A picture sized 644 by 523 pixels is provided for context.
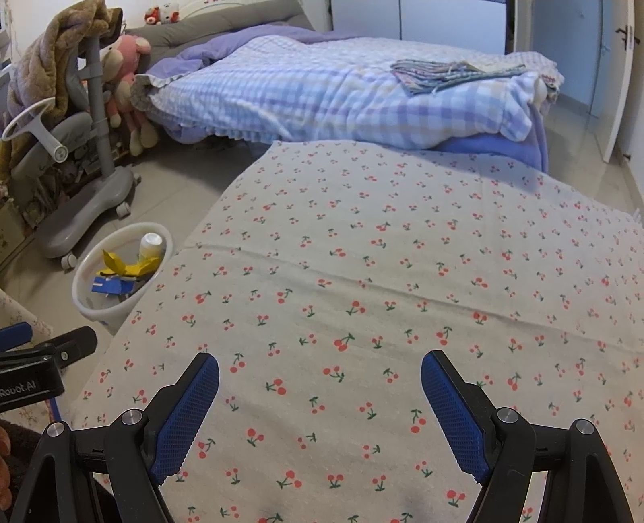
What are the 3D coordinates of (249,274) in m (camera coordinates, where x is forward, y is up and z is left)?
(0.305, -0.004, 0.078)

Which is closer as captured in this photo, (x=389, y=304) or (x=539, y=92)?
(x=389, y=304)

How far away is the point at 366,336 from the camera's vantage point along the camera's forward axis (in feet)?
0.804

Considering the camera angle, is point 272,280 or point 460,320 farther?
point 272,280

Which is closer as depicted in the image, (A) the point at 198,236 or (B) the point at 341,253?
(B) the point at 341,253

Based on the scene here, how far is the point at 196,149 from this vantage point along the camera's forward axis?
1334mm

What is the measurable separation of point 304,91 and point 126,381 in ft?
2.130

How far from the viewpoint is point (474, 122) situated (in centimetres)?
36.8

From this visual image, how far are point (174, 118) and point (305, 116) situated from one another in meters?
0.787

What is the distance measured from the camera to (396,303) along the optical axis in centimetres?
26.5

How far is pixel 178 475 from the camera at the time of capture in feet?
0.551

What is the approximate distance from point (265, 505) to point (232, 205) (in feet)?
1.225

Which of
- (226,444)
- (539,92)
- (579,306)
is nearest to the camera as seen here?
(226,444)

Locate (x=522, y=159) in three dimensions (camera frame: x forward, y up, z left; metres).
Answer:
(0.392, 0.185, -0.327)

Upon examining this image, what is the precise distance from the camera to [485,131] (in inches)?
14.91

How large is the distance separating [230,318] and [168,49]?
71.15 inches

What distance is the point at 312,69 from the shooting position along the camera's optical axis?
1.967 ft

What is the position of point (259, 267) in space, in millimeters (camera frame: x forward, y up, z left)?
(309, 4, 68)

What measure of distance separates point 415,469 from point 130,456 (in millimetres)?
187

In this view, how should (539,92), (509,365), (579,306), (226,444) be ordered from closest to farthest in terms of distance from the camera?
(226,444) < (509,365) < (579,306) < (539,92)

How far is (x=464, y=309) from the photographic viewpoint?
252 mm

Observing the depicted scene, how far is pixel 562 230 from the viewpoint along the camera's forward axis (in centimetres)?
31.6

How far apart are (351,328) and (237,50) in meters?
1.537
